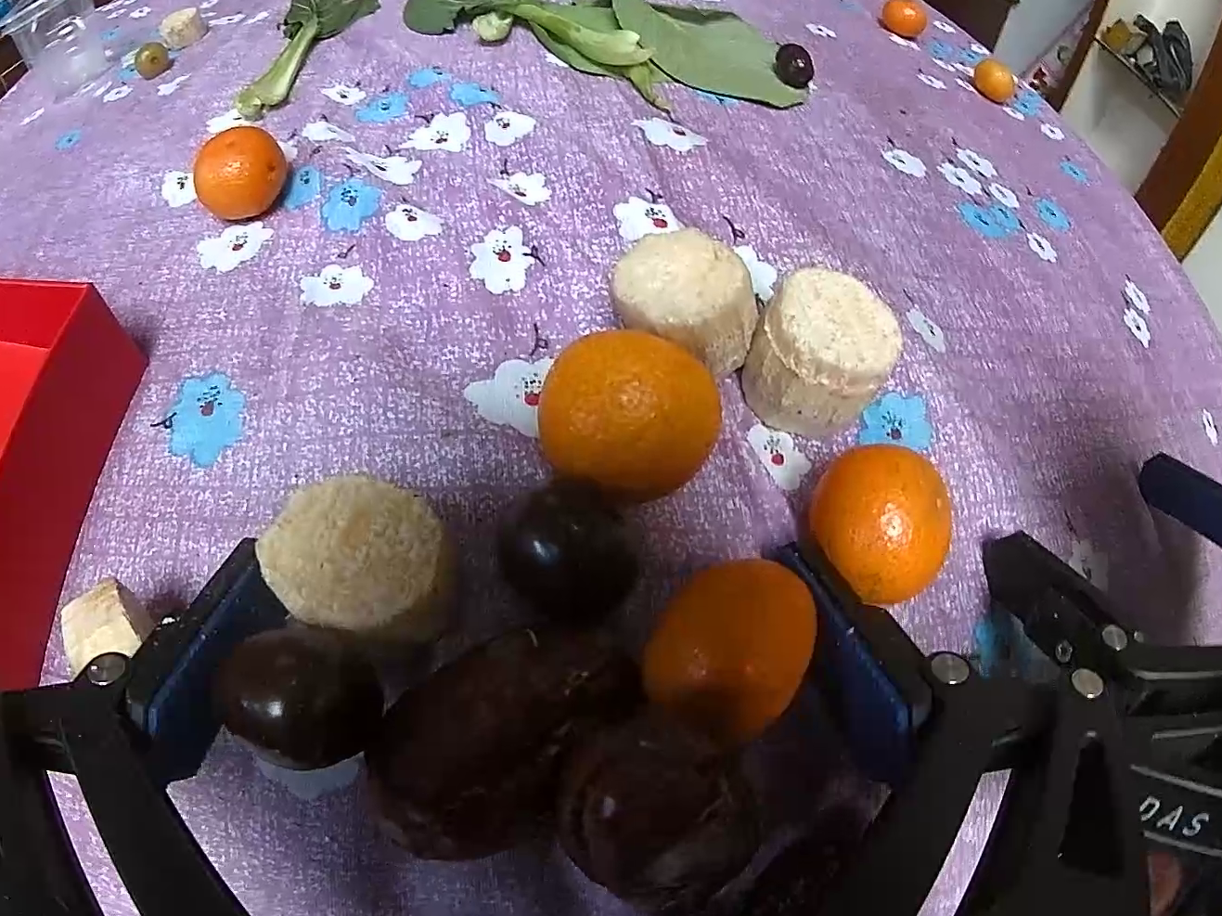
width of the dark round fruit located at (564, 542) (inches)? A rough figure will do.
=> It's about 1 in across.
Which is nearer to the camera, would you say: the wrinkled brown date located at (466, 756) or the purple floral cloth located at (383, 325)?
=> The wrinkled brown date is nearer.
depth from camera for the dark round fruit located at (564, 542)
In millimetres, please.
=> It's 94 mm away.
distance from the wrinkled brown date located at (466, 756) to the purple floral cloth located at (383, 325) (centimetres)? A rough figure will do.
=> Close to 11 cm.
